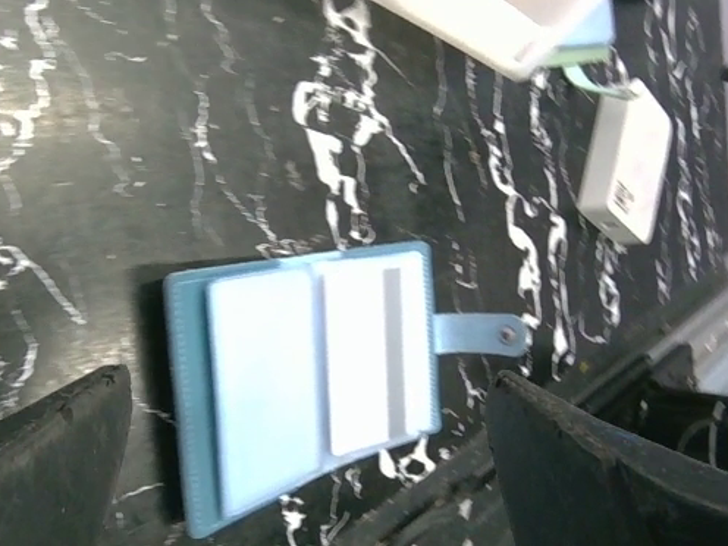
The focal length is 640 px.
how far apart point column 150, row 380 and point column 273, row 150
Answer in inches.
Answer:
The segment joining point column 150, row 380 and point column 273, row 150 has a length of 4.4 inches.
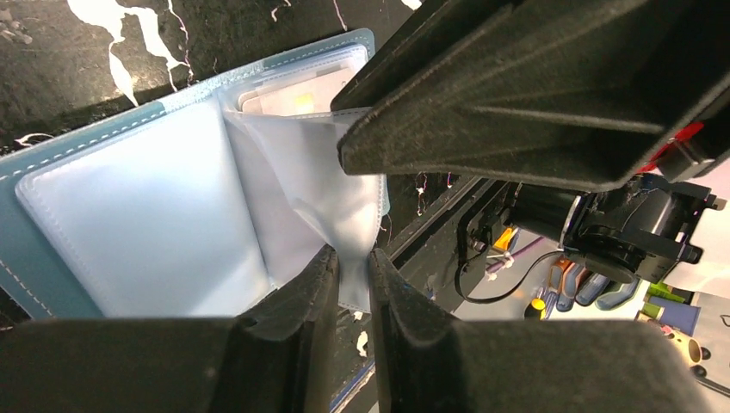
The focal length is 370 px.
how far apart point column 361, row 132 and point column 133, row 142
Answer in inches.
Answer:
The segment joining point column 361, row 132 and point column 133, row 142 has a length of 3.0 inches.
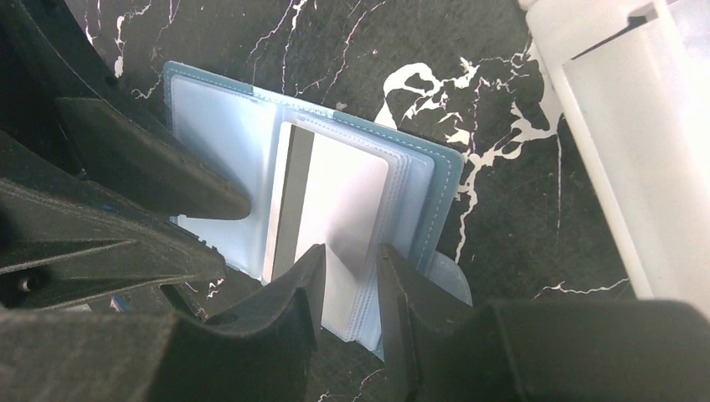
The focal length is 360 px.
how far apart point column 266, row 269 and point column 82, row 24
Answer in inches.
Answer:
The segment joining point column 266, row 269 and point column 82, row 24 has a length of 8.0 inches.
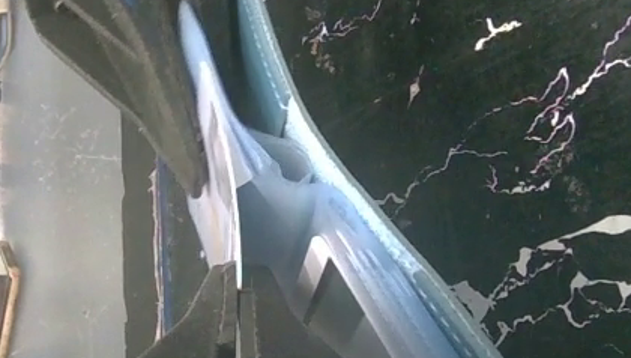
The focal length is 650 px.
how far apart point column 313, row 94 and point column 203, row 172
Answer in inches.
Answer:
The segment joining point column 313, row 94 and point column 203, row 172 has a length of 4.7 inches.
